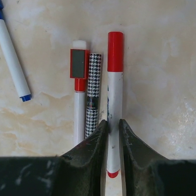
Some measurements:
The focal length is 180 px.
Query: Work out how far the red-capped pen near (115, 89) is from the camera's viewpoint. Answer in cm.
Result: about 14.3 centimeters
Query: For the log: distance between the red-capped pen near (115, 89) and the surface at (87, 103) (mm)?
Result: about 27 millimeters
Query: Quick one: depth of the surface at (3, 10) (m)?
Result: about 0.164 meters
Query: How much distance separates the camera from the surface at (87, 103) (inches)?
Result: about 6.1 inches
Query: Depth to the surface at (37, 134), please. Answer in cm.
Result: about 17.9 centimeters
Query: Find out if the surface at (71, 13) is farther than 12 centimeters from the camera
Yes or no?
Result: yes
